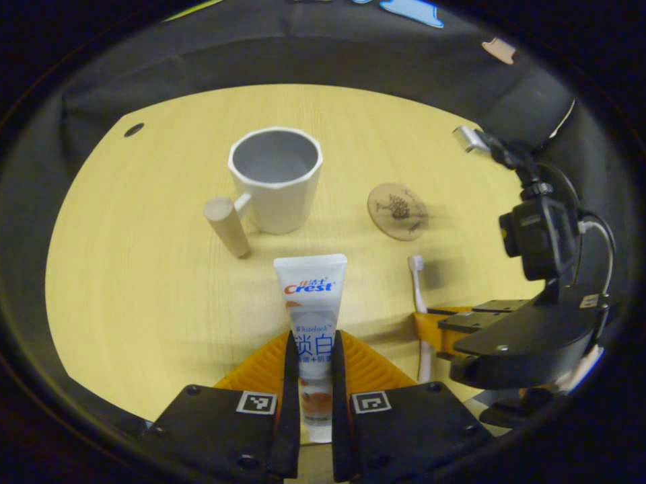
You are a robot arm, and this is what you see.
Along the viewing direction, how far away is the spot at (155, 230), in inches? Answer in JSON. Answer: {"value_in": 9.3}
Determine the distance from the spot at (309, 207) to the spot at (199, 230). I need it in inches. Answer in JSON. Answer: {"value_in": 5.9}
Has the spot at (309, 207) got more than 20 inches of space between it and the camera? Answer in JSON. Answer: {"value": false}
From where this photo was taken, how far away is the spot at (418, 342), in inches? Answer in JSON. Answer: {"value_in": 9.3}
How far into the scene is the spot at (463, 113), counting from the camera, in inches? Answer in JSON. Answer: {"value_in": 19.9}
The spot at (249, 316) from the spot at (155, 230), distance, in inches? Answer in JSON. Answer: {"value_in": 7.7}
